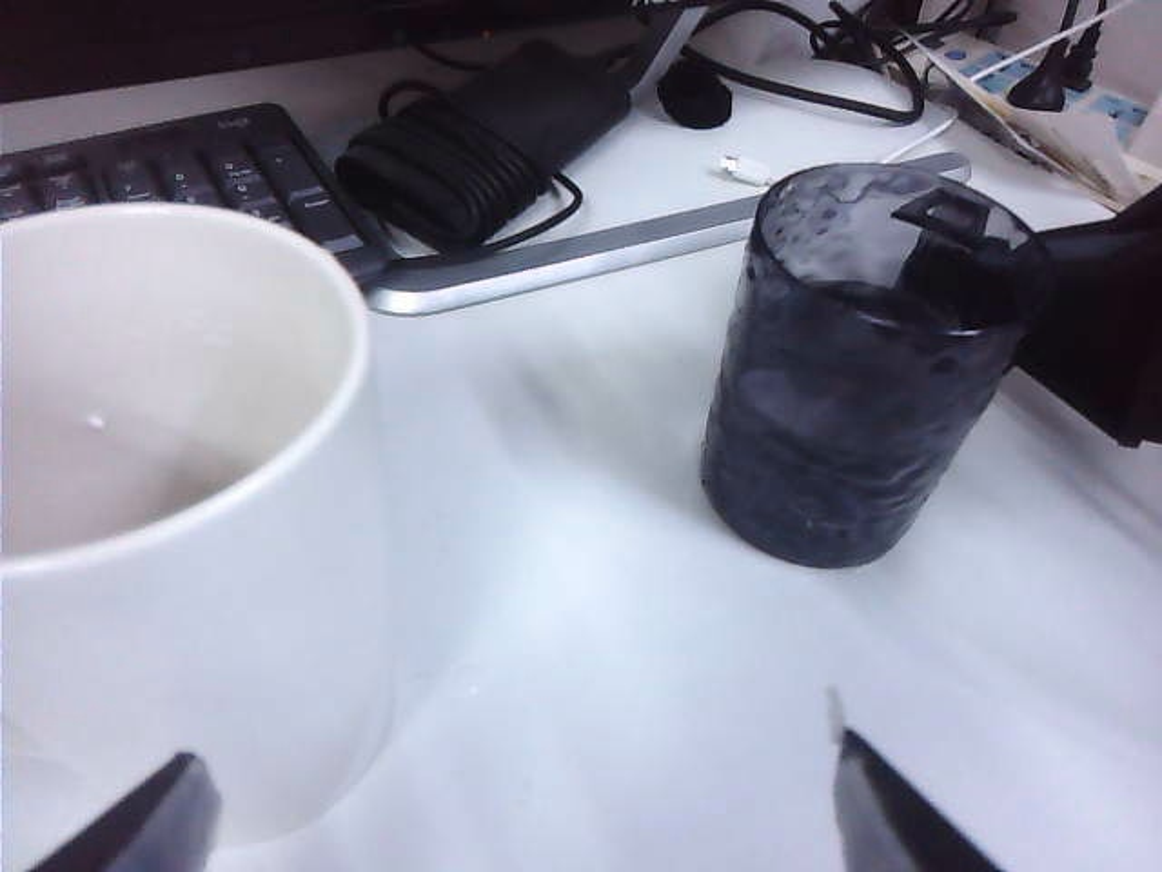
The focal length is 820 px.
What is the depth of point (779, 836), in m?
0.201
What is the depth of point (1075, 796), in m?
0.213
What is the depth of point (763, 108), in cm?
46.7
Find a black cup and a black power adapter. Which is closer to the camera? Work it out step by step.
Black cup: at (894, 289), depth ≈ 23.6 cm
Black power adapter: at (449, 168), depth ≈ 34.0 cm
Compare the depths: 23.6 < 34.0
Closer to the camera: black cup
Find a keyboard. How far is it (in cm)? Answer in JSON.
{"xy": [244, 158], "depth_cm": 34.4}
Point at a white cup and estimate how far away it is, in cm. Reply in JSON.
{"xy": [195, 564], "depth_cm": 11.2}
